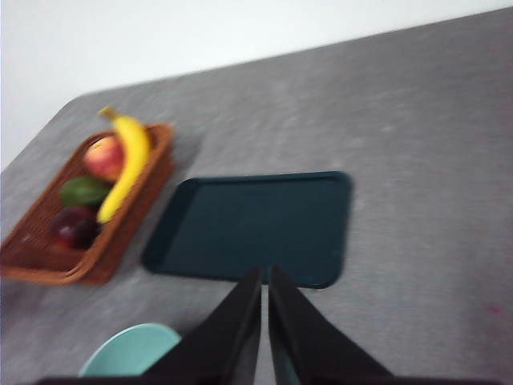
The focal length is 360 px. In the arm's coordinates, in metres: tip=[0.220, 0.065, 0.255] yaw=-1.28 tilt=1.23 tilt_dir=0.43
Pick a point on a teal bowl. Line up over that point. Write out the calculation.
Teal bowl: pixel (129, 353)
Going straight down, the gripper lands: below the picture
Offset right in the picture: about -0.214 m
Offset up in the picture: about 0.086 m
Picture right, in the arm's axes = (cos(yaw), sin(yaw)) = (cos(-1.28), sin(-1.28)) = (0.287, -0.958)
Picture up, in the arm's axes = (-sin(yaw), cos(yaw)) = (0.958, 0.287)
Move = offset right * picture right + offset up * picture up = -0.214 * (0.287, -0.958) + 0.086 * (0.958, 0.287) = (0.021, 0.230) m
Target = tip + move = (0.220, 0.065) + (0.021, 0.230) = (0.241, 0.295) m
Length of the move = sqrt(0.021^2 + 0.230^2) = 0.231 m
Lined up already (within 0.02 m)? 0.231 >= 0.02, so no
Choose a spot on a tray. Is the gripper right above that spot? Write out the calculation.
Tray: pixel (223, 226)
Going straight down, the gripper lands: below the picture
Offset right in the picture: about -0.139 m
Offset up in the picture: about 0.246 m
Picture right, in the arm's axes = (cos(yaw), sin(yaw)) = (cos(-1.28), sin(-1.28)) = (0.287, -0.958)
Picture up, in the arm's axes = (-sin(yaw), cos(yaw)) = (0.958, 0.287)
Move = offset right * picture right + offset up * picture up = -0.139 * (0.287, -0.958) + 0.246 * (0.958, 0.287) = (0.196, 0.204) m
Target = tip + move = (0.220, 0.065) + (0.196, 0.204) = (0.416, 0.269) m
Length of the move = sqrt(0.196^2 + 0.204^2) = 0.283 m
Lined up (within 0.02 m)? 0.283 >= 0.02, so no
